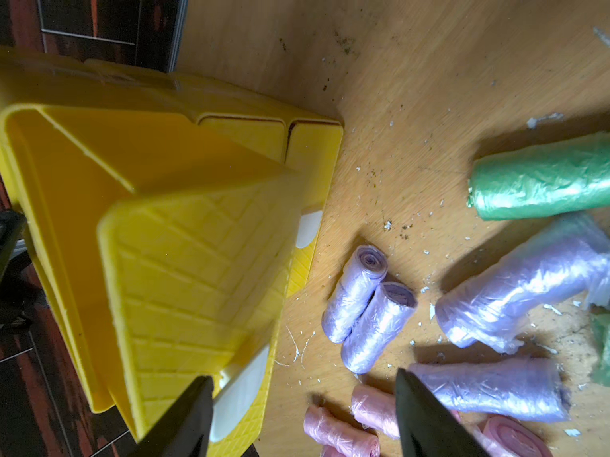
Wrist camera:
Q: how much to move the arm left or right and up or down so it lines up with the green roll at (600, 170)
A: right: 14.9 centimeters and up: 5.6 centimeters
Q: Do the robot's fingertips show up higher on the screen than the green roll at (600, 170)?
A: no
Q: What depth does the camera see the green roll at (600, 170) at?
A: 13.3 centimeters
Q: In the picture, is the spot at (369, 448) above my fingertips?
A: no
